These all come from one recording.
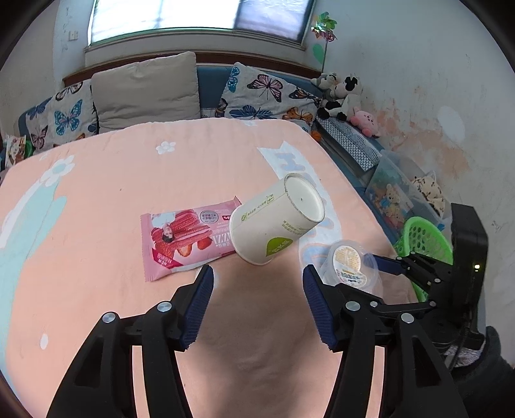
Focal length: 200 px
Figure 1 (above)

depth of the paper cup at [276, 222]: 6.6 in.
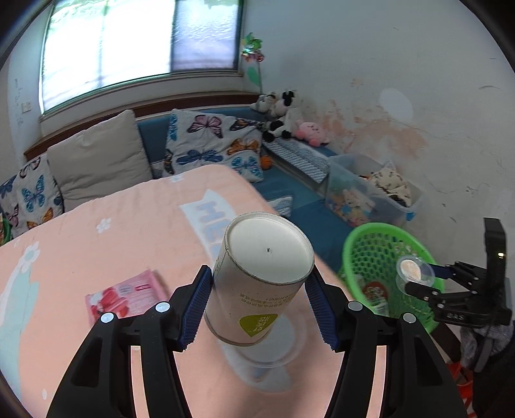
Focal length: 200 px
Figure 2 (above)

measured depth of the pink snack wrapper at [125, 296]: 7.8 in.
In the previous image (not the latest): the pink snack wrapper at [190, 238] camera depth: 7.6 in.
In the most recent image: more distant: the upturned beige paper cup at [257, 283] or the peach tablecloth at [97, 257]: The peach tablecloth.
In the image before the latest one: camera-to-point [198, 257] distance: 7.4 in.
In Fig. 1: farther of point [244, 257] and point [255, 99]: Point [255, 99].
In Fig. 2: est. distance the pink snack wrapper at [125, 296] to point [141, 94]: 69.2 in.
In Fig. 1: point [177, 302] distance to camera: 3.2 in.
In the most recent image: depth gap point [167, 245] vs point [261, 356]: 4.6 in.
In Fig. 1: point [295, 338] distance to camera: 6.7 in.
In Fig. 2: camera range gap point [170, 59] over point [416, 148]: 23.0 in.
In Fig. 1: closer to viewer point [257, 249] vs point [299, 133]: Point [257, 249].
